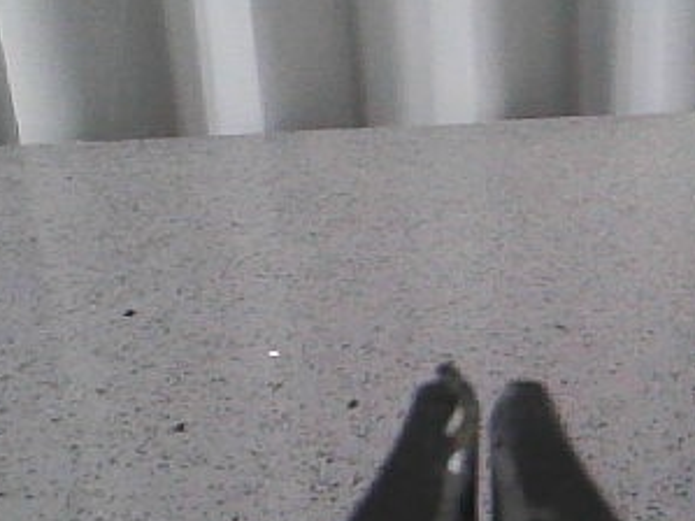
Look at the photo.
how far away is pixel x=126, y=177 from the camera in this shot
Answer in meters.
0.632

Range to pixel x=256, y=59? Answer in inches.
26.4

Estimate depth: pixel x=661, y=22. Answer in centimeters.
63.8

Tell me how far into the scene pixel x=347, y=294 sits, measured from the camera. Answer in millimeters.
489

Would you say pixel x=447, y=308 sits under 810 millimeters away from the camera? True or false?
True.

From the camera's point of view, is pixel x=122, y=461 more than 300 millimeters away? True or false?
True.

